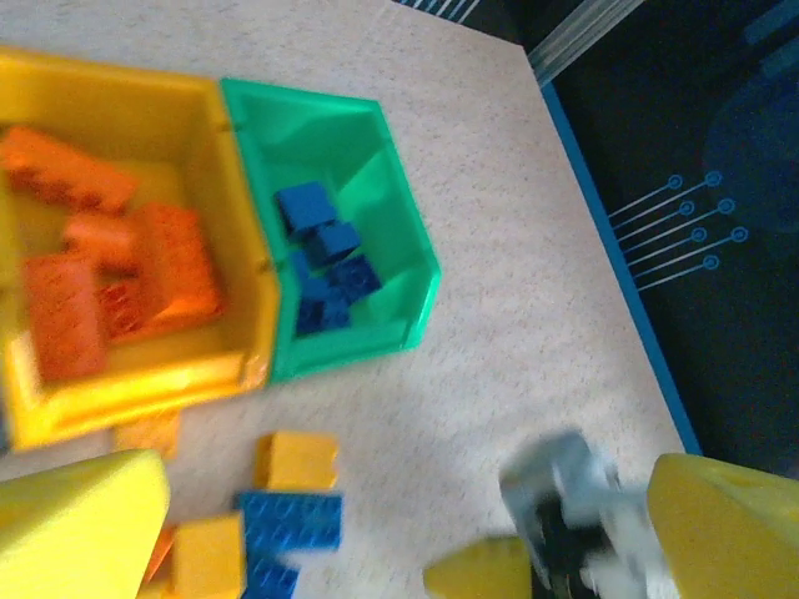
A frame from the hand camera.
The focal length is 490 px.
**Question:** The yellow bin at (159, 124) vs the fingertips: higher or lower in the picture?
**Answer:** higher

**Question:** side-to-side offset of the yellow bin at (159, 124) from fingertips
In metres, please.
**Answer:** 0.150 m left

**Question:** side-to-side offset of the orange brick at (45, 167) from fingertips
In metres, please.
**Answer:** 0.194 m left

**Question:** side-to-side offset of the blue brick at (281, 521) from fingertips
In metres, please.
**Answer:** 0.071 m left

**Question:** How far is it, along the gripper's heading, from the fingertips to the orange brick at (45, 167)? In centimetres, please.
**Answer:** 19.0 cm

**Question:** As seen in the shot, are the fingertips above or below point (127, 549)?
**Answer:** above

